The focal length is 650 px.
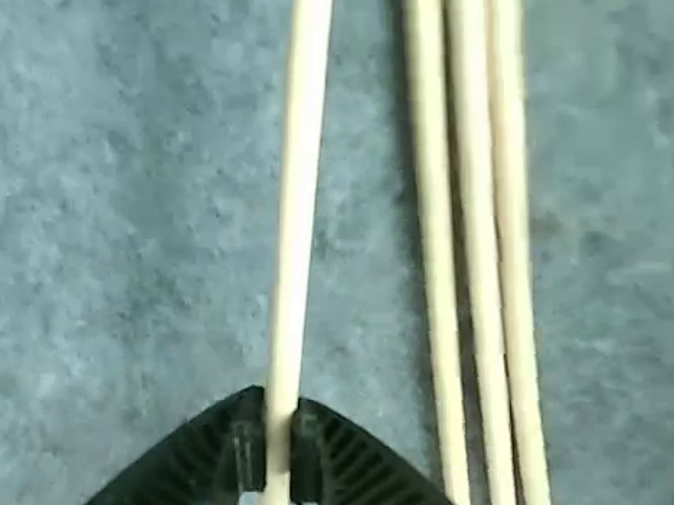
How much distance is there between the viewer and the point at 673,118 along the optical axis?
0.13m

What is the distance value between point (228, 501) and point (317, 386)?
0.05 m

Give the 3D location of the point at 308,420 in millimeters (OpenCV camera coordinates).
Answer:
(-5, 30, 116)

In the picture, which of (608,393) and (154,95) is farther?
(608,393)

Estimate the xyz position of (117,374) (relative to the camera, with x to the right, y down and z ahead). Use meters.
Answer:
(-0.049, 0.027, 0.142)

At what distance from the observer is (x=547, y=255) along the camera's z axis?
137 mm

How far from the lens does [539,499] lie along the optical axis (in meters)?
0.15

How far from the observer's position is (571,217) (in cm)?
13.4

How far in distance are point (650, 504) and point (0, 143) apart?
0.548ft

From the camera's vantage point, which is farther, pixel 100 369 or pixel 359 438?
pixel 100 369

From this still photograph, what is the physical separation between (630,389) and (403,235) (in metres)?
0.06

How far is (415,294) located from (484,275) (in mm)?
15

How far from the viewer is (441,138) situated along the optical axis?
0.12 m

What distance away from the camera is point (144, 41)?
0.12 meters

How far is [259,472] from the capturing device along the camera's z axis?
11.6 cm

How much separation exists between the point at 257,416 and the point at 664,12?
10.4 cm

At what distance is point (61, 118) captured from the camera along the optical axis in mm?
125

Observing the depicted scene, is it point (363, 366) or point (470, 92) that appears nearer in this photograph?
point (470, 92)

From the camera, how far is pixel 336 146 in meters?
0.13

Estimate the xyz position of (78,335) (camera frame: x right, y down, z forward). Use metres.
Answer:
(-0.056, 0.018, 0.139)

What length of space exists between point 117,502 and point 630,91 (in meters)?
0.12
